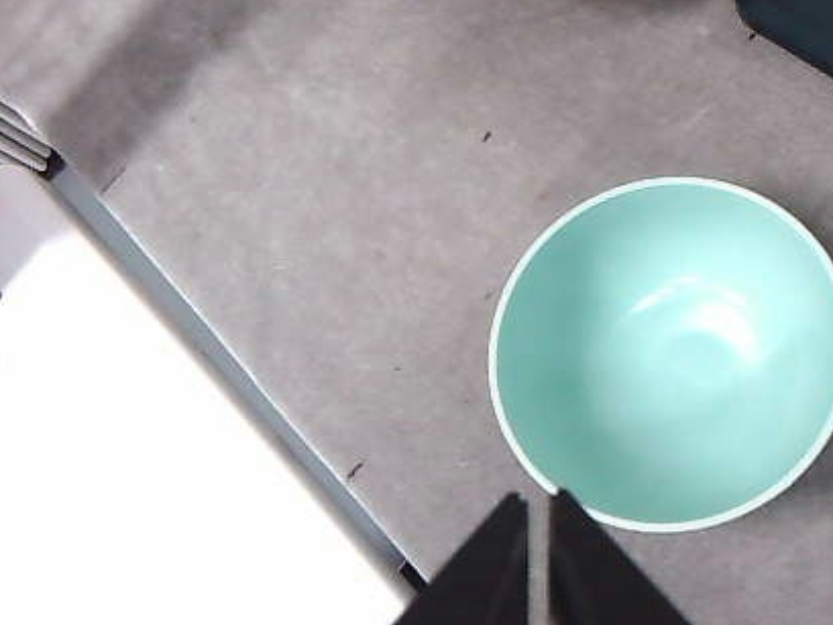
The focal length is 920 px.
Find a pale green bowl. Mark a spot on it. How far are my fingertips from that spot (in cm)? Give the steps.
Where the fingertips would meet: at (540, 522), depth ≈ 12.3 cm
Pale green bowl: at (673, 326), depth ≈ 35.4 cm
Ahead = object depth - fingertip depth = 35.4 - 12.3 = 23.1 cm
Right of the fingertips ≈ 5.3 cm
Down from the fingertips ≈ -2.0 cm
Distance = √(ahead² + right² + down²) = √(23.1² + 5.3² + (-2.0)²) = 23.8 cm
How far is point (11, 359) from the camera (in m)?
0.470
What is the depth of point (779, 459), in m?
0.287
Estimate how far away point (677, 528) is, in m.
0.275
